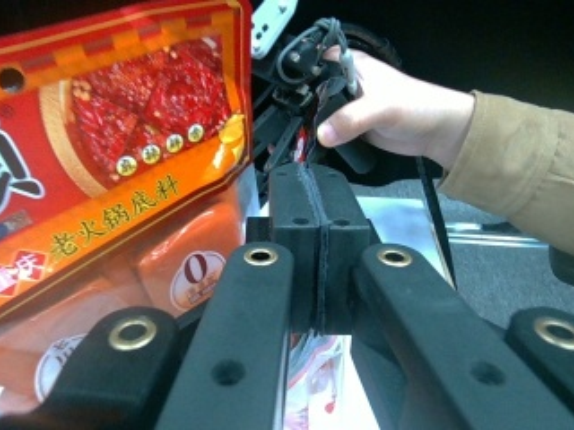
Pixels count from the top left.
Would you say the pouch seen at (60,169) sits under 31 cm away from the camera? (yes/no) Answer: Yes.
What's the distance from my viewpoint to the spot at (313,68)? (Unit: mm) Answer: Approx. 272 mm.
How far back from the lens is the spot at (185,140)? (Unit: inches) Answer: Approx. 7 in.
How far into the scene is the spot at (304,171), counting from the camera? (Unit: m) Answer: Approx. 0.14 m.
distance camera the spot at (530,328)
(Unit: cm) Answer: Approx. 6 cm.
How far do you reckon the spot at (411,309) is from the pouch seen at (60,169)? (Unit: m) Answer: Approx. 0.14 m.
